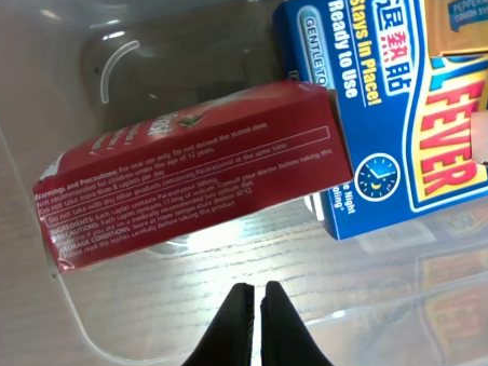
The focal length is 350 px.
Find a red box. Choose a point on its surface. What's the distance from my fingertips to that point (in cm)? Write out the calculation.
Where the fingertips would meet: pixel (247, 300), depth ≈ 9.5 cm
Red box: pixel (200, 165), depth ≈ 9.2 cm
Ahead = object depth − fingertip depth = 9.2 − 9.5 = -0.3 cm
Right of the fingertips ≈ -1.2 cm
Down from the fingertips ≈ -3.6 cm
Distance = √(ahead² + right² + down²) = √((-0.3)² + (-1.2)² + (-3.6)²) = 3.8 cm
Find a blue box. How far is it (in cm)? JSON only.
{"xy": [349, 32], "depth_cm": 13.4}
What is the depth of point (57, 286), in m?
0.18
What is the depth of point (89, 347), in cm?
19.0
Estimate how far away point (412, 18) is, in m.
0.14
